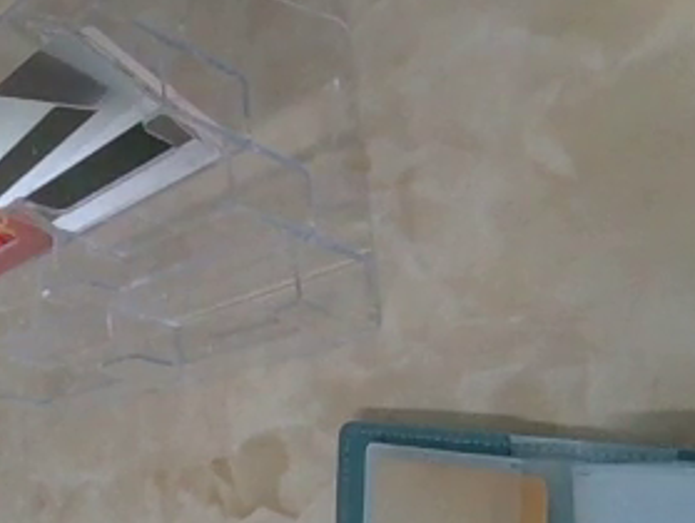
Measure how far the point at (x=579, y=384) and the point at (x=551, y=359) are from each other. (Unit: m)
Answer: around 0.009 m
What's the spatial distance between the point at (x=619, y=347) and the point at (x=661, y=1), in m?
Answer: around 0.083 m
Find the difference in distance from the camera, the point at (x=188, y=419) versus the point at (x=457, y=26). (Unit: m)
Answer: around 0.067 m
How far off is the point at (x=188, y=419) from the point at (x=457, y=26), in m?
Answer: around 0.168 m
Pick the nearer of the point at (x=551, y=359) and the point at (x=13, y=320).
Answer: the point at (x=551, y=359)
